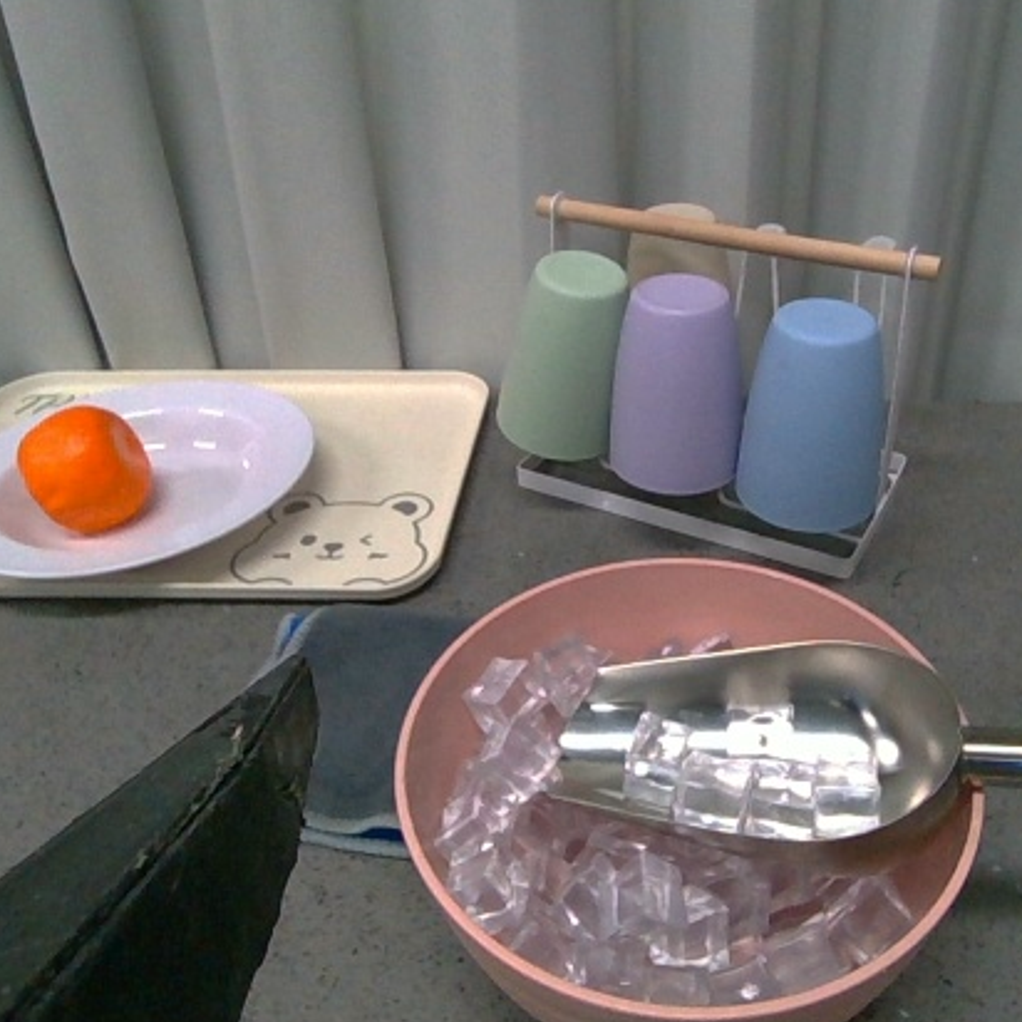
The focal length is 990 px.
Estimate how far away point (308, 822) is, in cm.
42.1
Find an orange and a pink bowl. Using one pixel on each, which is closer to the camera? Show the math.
Orange: pixel (83, 460), depth: about 57.7 cm
Pink bowl: pixel (628, 608), depth: about 42.8 cm
Comparison: 42.8 < 57.7
Answer: pink bowl
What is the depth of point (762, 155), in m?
0.672
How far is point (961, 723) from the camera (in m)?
0.327
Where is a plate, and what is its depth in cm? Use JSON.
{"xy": [226, 442], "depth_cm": 70.3}
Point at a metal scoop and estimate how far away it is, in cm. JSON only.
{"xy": [854, 710], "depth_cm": 35.0}
